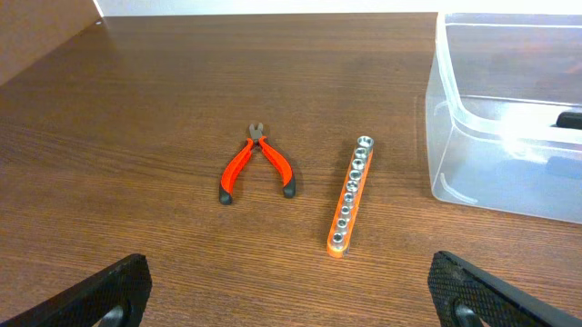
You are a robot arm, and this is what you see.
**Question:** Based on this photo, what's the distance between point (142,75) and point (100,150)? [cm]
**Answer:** 16.3

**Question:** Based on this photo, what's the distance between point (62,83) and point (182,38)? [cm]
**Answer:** 20.5

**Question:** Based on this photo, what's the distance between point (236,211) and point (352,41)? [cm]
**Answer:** 34.8

